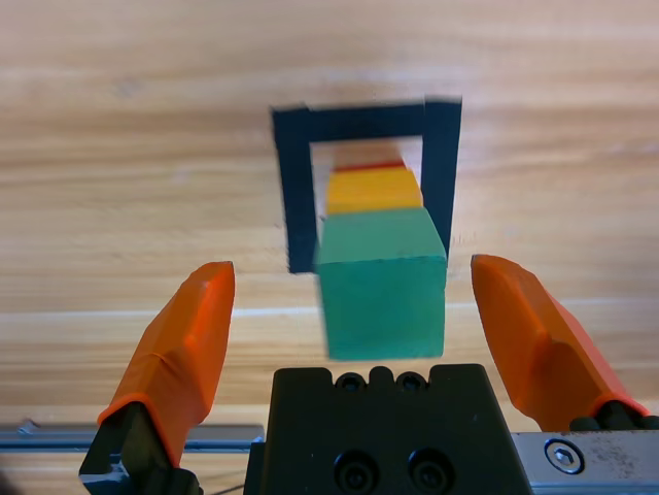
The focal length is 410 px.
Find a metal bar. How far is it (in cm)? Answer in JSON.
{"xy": [31, 437], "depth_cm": 33.3}
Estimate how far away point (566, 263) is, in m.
0.255
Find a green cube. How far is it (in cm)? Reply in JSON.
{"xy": [381, 260], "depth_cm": 12.7}
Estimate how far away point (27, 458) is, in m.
0.363
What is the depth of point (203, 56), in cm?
21.0
